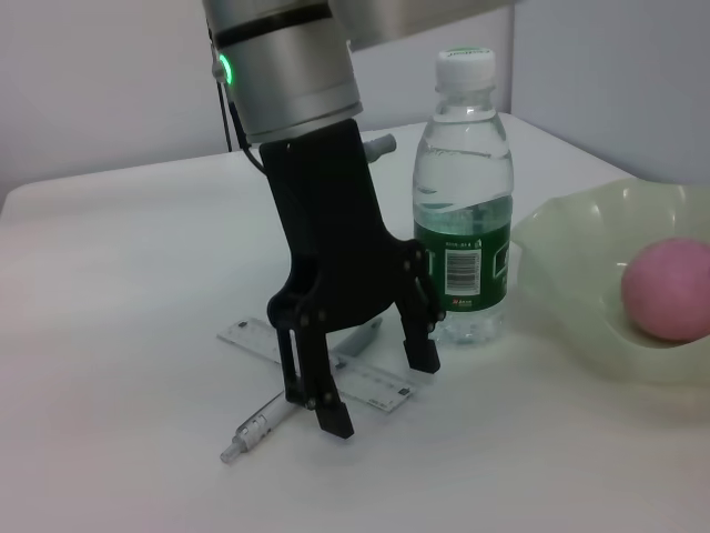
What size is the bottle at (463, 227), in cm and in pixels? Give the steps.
True size ≈ 17.6 cm
Edges: (463, 49), (463, 342)
Size in the image = 342 − 49 = 293 px
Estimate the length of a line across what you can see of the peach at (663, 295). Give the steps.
True size ≈ 6.2 cm
Edges: (663, 239), (663, 341)
Size in the image = 341 − 239 = 102 px
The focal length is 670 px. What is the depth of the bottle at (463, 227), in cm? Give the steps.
Distance from the camera = focal length × true size ÷ size in the image = 670 × 17.6 ÷ 293 = 40.2 cm
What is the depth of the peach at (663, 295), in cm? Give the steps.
Distance from the camera = focal length × true size ÷ size in the image = 670 × 6.2 ÷ 102 = 40.7 cm
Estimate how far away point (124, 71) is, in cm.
73.4
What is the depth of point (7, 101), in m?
0.706
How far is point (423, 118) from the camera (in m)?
0.860
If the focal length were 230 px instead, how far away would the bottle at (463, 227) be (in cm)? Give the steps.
Distance from the camera = focal length × true size ÷ size in the image = 230 × 17.6 ÷ 293 = 13.8 cm
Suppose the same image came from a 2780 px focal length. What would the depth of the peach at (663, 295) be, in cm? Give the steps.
Distance from the camera = focal length × true size ÷ size in the image = 2780 × 6.2 ÷ 102 = 169.0 cm
